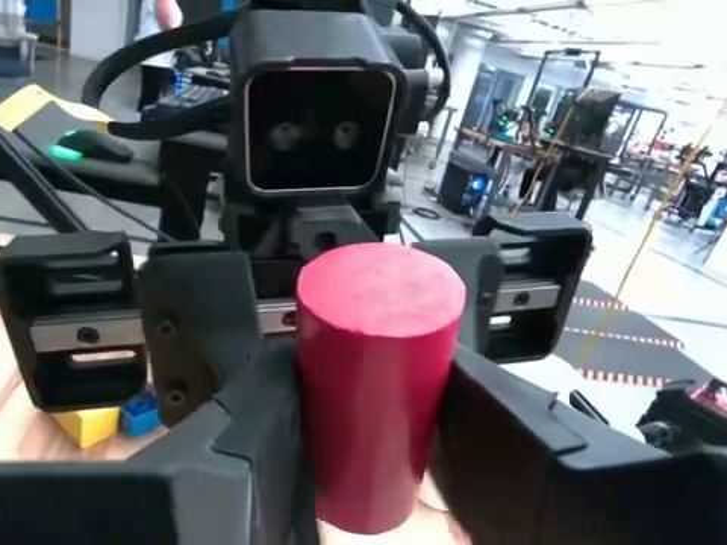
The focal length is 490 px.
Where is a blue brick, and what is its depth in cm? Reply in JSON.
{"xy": [141, 423], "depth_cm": 38.9}
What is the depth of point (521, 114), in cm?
478.1
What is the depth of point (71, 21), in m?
4.537
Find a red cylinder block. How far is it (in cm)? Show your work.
Pixel: (380, 295)
Opposite edges: (302, 388), (443, 388)
Size in the image = 443 - 302 = 141 px
Actual size ≈ 2.5 cm
Depth = focal length · actual size / size in the image = 490 · 2.5 / 141 = 8.7 cm
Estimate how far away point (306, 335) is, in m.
0.083
